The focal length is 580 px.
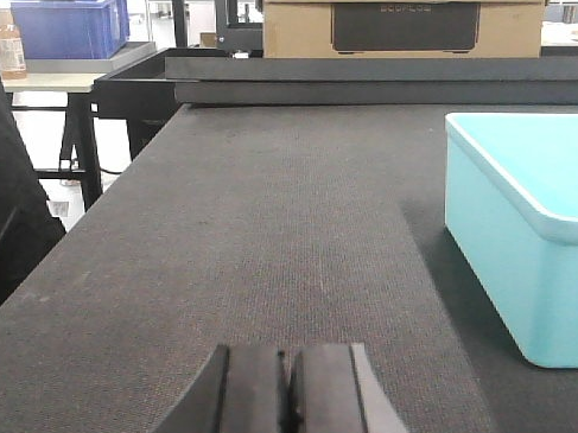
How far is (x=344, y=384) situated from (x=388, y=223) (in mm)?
463

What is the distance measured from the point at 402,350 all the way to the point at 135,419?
163 mm

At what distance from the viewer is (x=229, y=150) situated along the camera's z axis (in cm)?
78.6

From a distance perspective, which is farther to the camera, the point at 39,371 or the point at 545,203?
the point at 545,203

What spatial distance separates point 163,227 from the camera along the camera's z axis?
0.548 metres

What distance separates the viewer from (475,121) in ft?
1.695

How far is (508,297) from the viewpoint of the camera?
14.77 inches

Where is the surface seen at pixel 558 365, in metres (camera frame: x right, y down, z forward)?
(0.155, 0.086, 0.346)

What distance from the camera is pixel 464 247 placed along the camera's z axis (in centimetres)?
47.6

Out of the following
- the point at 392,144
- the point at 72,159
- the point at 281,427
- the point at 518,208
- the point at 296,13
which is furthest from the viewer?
the point at 72,159

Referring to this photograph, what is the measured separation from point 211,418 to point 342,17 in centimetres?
96.1

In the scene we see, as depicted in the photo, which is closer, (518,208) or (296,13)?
(518,208)

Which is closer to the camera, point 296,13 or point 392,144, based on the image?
point 392,144

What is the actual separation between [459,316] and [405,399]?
0.098 m

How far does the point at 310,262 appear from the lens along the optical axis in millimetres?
478

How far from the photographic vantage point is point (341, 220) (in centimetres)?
55.6

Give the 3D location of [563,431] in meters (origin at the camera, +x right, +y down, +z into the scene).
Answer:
(0.139, 0.109, 0.304)

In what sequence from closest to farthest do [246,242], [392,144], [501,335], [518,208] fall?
[518,208]
[501,335]
[246,242]
[392,144]

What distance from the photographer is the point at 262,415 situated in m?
0.085

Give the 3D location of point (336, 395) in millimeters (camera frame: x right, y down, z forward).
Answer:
(7, 27, 91)

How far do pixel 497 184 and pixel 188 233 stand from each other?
276 millimetres

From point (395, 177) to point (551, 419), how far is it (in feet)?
1.271

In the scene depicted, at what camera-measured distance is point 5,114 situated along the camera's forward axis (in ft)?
3.221
